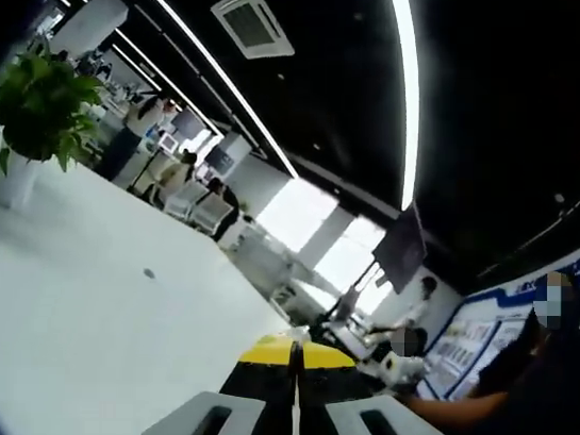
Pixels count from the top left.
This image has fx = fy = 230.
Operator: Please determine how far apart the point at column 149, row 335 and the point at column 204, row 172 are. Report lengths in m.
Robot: They're about 3.684 meters apart.
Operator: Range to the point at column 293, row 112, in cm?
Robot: Roughly 370.8 centimeters from the viewpoint.
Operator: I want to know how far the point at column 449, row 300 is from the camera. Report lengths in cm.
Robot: That's 346.4 centimeters.
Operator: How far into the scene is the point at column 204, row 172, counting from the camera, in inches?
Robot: 144.5 inches.
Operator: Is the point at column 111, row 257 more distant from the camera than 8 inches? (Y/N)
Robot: Y.
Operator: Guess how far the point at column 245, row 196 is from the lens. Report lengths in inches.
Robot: Its depth is about 258.0 inches.
